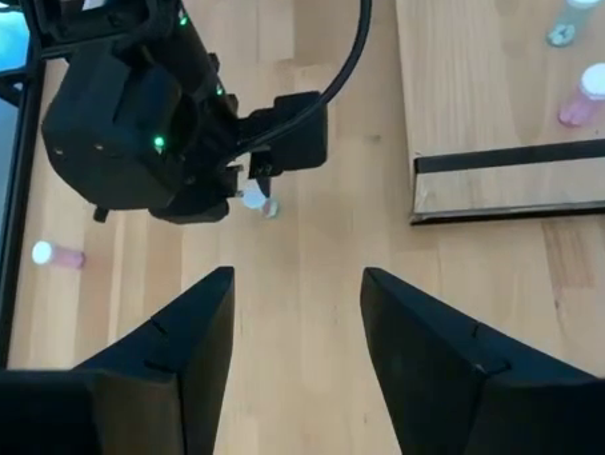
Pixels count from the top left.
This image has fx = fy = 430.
> I need the distance from the fingertips to the small bottle @ x=603, y=80.
[A] 35 centimeters
[B] 51 centimeters
[C] 24 centimeters
A
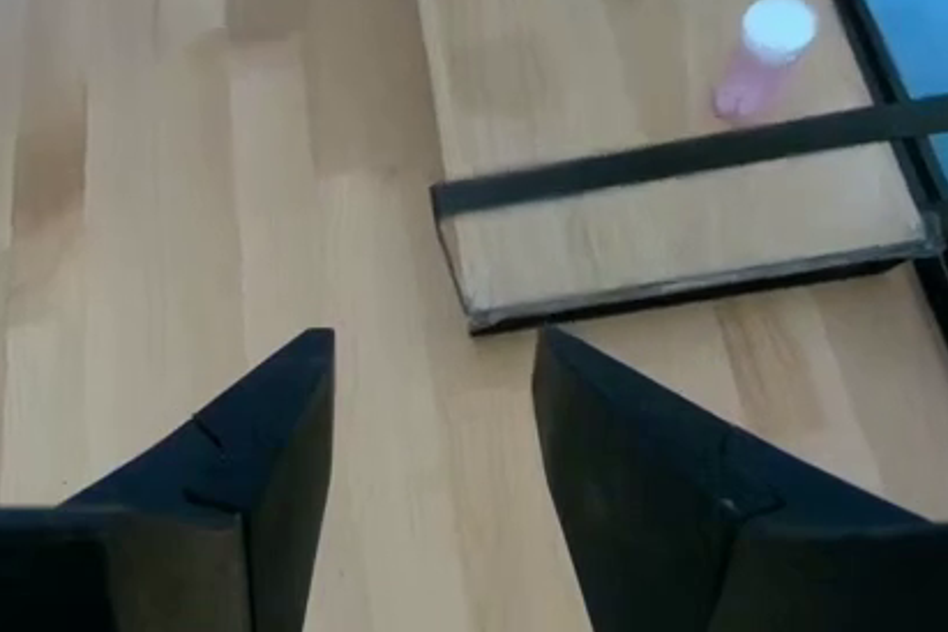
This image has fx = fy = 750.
> I need the distance from the fingertips to the small bottle @ x=780, y=24.
[A] 26 centimeters
[B] 18 centimeters
A
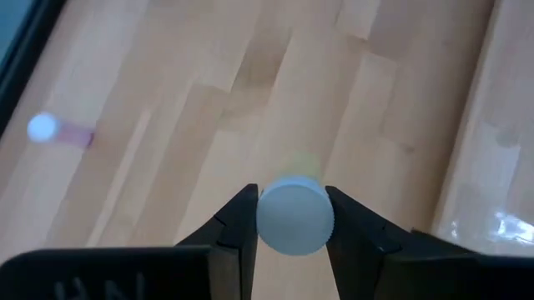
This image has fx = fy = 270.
> I need the distance from the fingertips to the small bottle @ x=48, y=129.
[A] 19 centimeters
[B] 28 centimeters
B
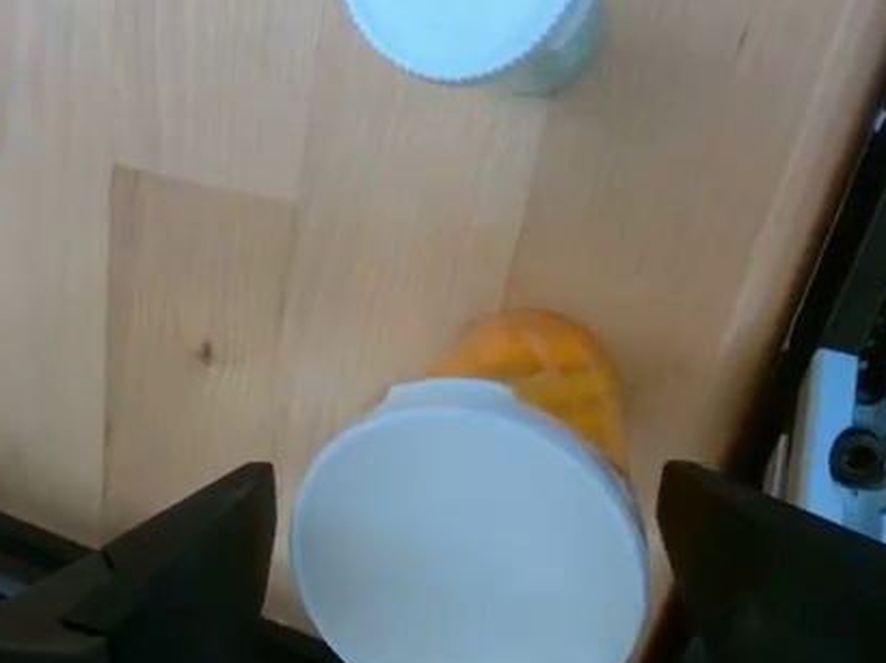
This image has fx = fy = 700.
> I need the distance from the fingertips to the white cap @ x=470, y=540. A rough figure will do.
3 centimeters
